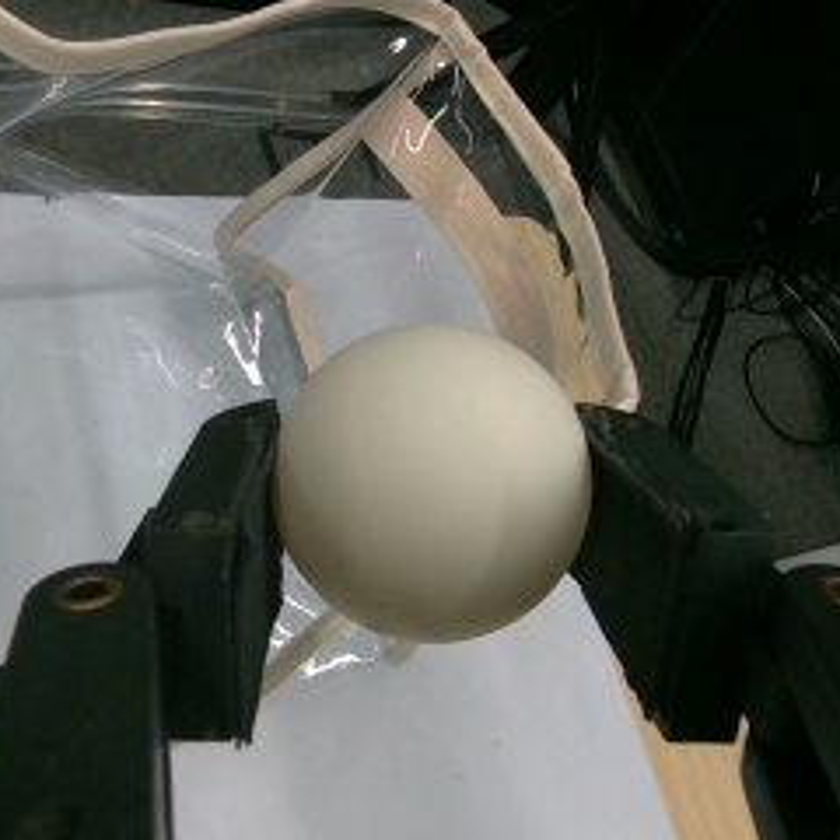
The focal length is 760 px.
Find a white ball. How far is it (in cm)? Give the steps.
Location: (432, 460)
Endpoints: (432, 327), (432, 638)
Size in the image = 638 − 327 = 311 px
Real size ≈ 3.8 cm
Depth = focal length × real size / size in the image = 760 × 3.8 / 311 = 9.3 cm
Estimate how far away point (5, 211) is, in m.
0.37
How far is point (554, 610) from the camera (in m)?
0.41
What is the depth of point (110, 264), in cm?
38.5
